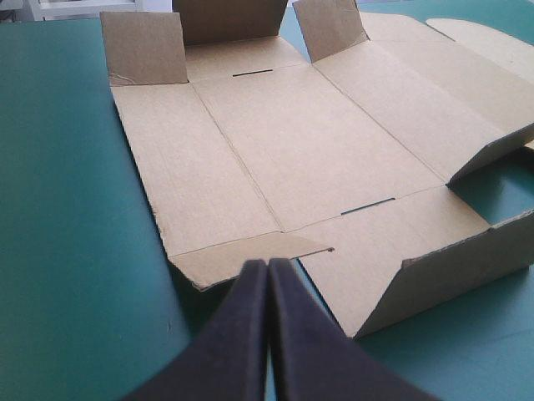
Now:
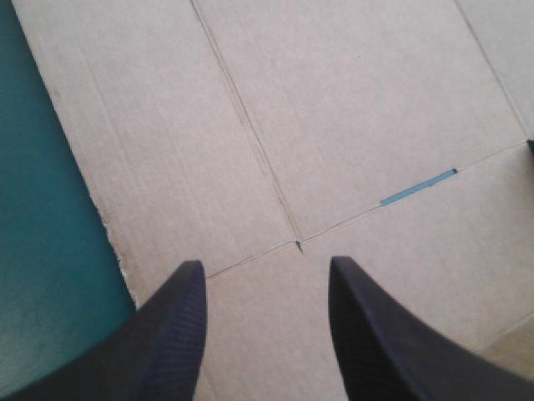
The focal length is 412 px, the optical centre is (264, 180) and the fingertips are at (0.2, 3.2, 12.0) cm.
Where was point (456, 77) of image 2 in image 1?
[385, 155]
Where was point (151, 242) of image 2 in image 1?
[182, 223]
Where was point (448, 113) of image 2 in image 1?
[383, 171]
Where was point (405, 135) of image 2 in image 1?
[354, 181]
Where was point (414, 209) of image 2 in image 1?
[366, 217]
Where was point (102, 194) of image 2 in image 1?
[155, 199]
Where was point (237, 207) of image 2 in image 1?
[240, 211]
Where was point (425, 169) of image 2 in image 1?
[371, 197]
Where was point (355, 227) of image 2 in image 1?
[323, 226]
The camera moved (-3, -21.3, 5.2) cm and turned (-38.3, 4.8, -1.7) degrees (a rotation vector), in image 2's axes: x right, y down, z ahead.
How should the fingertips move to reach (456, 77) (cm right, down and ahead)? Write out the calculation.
In image 1: (385, 155)
Lens distortion: small
Without the rotation = (385, 155) rotated by (38.3, -4.8, 1.7) degrees = (386, -177)
Parallax in y = -177 - 77 = -254 px
Pixels from centre = -177 - 180 = -357 px
Depth = (focal length * move down - pixels from centre * move ahead) / parallax = (412 * (-21.3) - (-357) * 5.2) / (-254) = (-8775.6 - (-1856.4)) / (-254) = -6919.2 / (-254) = 27.2 cm
Right of the camera = (x - centre x) * depth / focal length = (456 - 264) * 27.2 / 412 = 12.7 cm
Down from the camera = (y - centre y) * depth / focal length = (77 - 180) * 27.2 / 412 = -6.8 cm
From the fingertips = (right, down, depth) - fingertips = (12.7, -6.8, 27.2) - (0.2, 3.2, 12.0) = (12.5, -10.0, 15.2) cm
Between the fingers? no
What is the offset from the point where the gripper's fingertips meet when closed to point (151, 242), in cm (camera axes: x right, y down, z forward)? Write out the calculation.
In image 1: (182, 223)
Lens distortion: small
Without the rotation = (182, 223) rotated by (38.3, -4.8, 1.7) degrees = (129, -88)
Parallax in y = -88 - 242 = -330 px
Pixels from centre = -88 - 180 = -268 px
Depth = (focal length * move down - pixels from centre * move ahead) / parallax = (412 * (-21.3) - (-268) * 5.2) / (-330) = (-8775.6 - (-1393.6)) / (-330) = -7382 / (-330) = 22.4 cm
Right of the camera = (x - centre x) * depth / focal length = (151 - 264) * 22.4 / 412 = -6.1 cm
Down from the camera = (y - centre y) * depth / focal length = (242 - 180) * 22.4 / 412 = 3.4 cm
From the fingertips = (right, down, depth) - fingertips = (-6.1, 3.4, 22.4) - (0.2, 3.2, 12.0) = (-6.3, 0.2, 10.4) cm
Between the fingers? no
